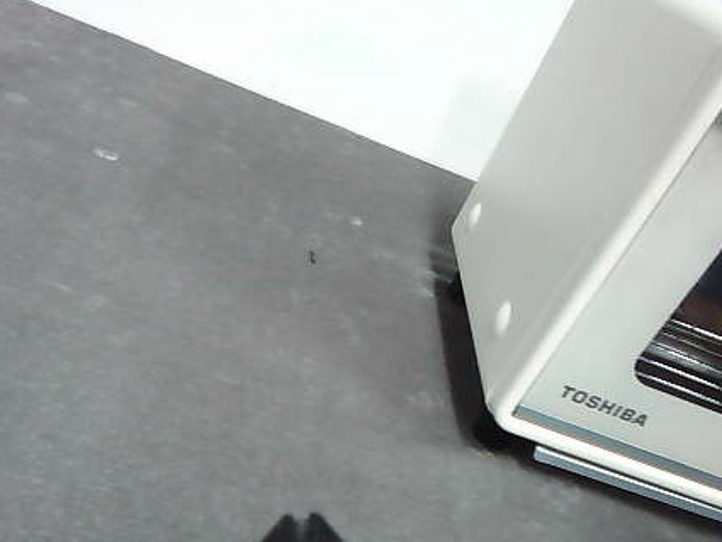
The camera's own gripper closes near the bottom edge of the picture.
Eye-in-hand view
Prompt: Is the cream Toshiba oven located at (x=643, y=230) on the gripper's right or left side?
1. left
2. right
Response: 2

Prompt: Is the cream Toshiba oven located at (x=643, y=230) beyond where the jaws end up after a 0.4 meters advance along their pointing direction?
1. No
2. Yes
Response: 1

